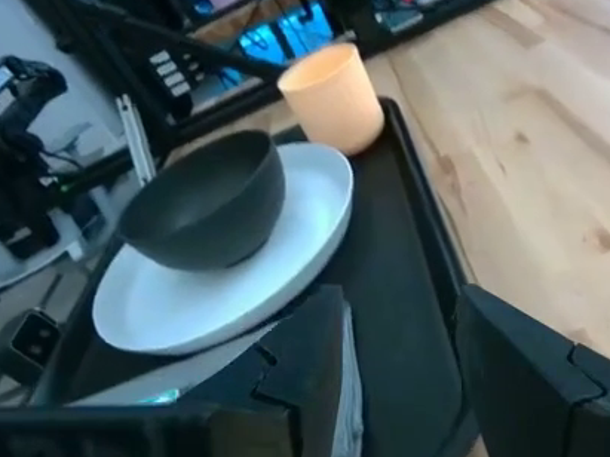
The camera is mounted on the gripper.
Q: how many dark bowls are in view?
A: There is one dark bowl.
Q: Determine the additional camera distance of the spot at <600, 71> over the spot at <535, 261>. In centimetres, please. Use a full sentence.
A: Taking the spot at <535, 261> as the reference, the spot at <600, 71> is farther away by 11.6 cm.
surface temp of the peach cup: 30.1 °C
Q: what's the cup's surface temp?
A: The cup's surface temperature is 30.1 °C.
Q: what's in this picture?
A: A wrist-camera view of a dark bowl on a white oval plate and a peach cup, in a black tray on a light wood surface, with dark gripper fingers in the foreground and blurry equipment behind.
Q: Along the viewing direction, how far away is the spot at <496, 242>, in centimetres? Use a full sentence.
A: The spot at <496, 242> appears at a camera distance of 31.9 cm.
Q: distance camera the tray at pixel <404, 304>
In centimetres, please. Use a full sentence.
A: Along the camera's viewing axis, the tray at pixel <404, 304> is 31.7 cm out.
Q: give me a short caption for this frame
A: Tableware on a tray beside a gripper
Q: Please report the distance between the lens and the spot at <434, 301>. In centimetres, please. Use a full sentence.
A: The z-distance from the camera to the spot at <434, 301> is 30.5 cm.
